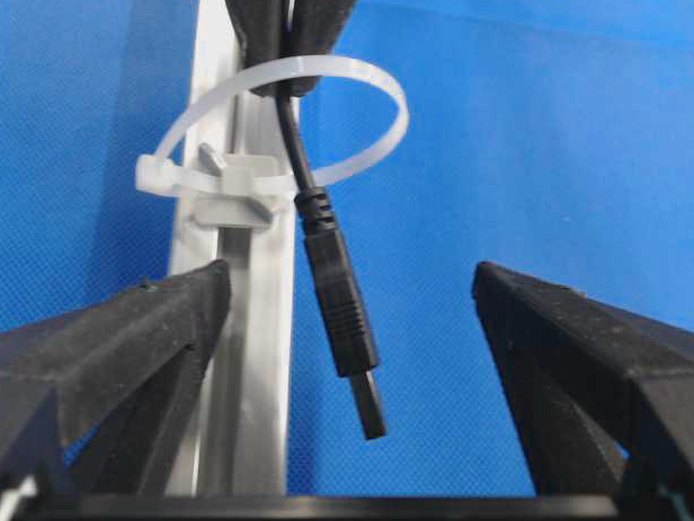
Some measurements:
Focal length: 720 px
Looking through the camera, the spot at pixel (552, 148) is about 24.0 cm away.
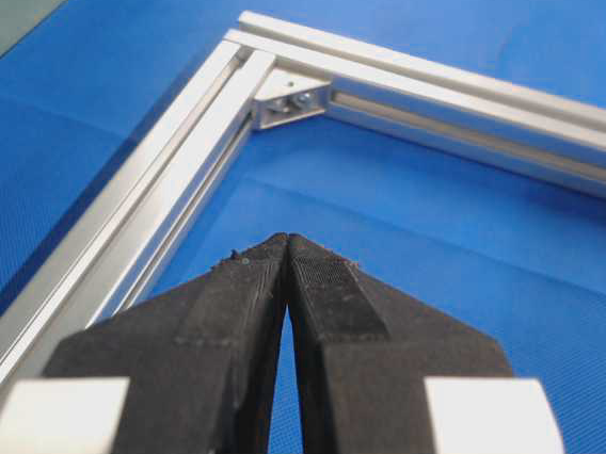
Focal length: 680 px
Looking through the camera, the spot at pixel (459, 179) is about 31.9 cm away.
